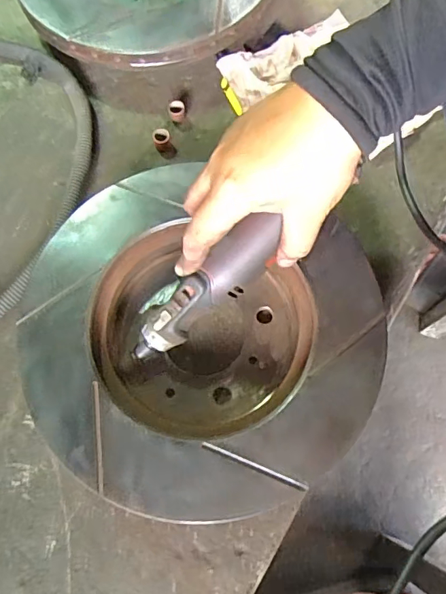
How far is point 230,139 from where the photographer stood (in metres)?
0.273

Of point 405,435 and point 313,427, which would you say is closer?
point 313,427

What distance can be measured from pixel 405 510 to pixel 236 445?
353 millimetres

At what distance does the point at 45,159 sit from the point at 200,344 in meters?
0.224

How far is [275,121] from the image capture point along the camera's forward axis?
10.26 inches

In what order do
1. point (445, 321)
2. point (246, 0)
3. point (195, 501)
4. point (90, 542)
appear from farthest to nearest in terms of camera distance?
point (445, 321) → point (246, 0) → point (90, 542) → point (195, 501)

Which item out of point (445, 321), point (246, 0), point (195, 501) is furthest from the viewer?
point (445, 321)

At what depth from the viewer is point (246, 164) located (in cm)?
25.8

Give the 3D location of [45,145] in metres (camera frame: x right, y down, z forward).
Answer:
(-0.164, -0.140, 0.435)

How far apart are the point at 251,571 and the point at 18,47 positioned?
0.499m

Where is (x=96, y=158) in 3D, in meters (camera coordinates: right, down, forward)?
(-0.115, -0.126, 0.428)

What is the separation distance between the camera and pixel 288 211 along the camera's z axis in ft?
0.907

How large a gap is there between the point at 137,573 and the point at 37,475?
99 millimetres

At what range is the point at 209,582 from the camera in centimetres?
32.0

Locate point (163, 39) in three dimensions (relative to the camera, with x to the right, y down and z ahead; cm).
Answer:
(-5.2, -22.4, 40.9)

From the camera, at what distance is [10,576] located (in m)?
0.323

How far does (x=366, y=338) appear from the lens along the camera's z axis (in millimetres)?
327

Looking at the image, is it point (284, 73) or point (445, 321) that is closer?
point (284, 73)

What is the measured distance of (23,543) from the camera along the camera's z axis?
1.083 feet

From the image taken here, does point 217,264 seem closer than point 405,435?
Yes

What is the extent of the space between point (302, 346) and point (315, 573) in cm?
33.0

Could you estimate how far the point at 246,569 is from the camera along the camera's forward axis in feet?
1.077

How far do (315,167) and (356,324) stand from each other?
0.123m
